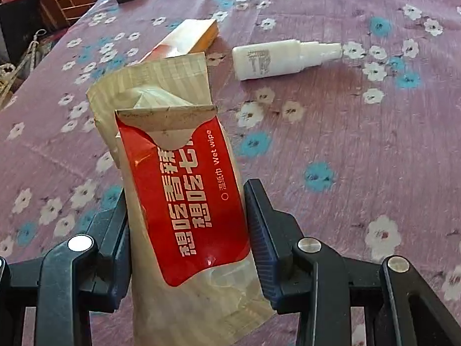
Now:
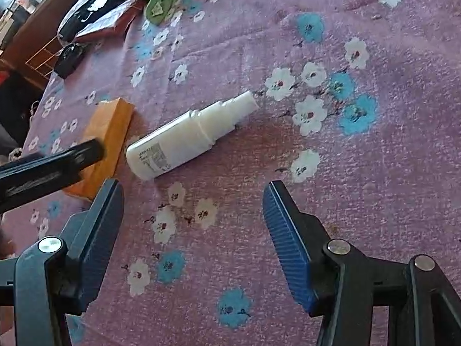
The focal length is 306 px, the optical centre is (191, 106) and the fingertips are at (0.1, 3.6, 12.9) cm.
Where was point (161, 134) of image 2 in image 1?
[271, 45]
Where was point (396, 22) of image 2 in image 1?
[435, 44]
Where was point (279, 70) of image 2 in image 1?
[354, 43]
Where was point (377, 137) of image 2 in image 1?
[420, 93]
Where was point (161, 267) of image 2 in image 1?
[245, 145]
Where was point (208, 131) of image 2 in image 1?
[306, 56]
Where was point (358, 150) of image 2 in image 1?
[408, 96]
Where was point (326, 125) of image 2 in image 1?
[386, 79]
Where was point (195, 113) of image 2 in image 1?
[299, 42]
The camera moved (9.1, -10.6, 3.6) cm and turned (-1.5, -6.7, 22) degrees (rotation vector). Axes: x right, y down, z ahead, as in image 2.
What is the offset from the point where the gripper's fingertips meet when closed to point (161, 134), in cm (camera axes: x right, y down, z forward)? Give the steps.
Same point in image 1: (271, 45)
Lens distortion: small
Without the rotation = (271, 45) rotated by (1.5, 6.7, -22) degrees = (278, 1)
Parallax in y = 1 − 134 = -133 px
Pixels from centre = 1 − 106 = -105 px
Depth = (focal length × move down − pixels from centre × move ahead) / parallax = (306 × (-10.6) − (-105) × 3.6) / (-133) = (-3243.6 − (-378)) / (-133) = -2865.6 / (-133) = 21.5 cm
Right of the camera = (x − centre x) × depth / focal length = (161 − 191) × 21.5 / 306 = -2.1 cm
Down from the camera = (y − centre y) × depth / focal length = (134 − 106) × 21.5 / 306 = 2.0 cm
From the fingertips = (right, down, depth) − fingertips = (-2.1, 2.0, 21.5) − (0.1, 3.6, 12.9) = (-2.2, -1.6, 8.6) cm
Between the fingers? no
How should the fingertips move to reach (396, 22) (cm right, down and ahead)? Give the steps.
Same point in image 1: (435, 44)
Lens distortion: too large to triangulate
Depth ≈ 16.2 cm
Right of the camera ≈ 13.5 cm
Down from the camera ≈ -5.5 cm
From the fingertips = (right, down, depth) − fingertips = (13.5, -5.5, 16.2) − (0.1, 3.6, 12.9) = (13.4, -9.1, 3.3) cm
Between the fingers? no
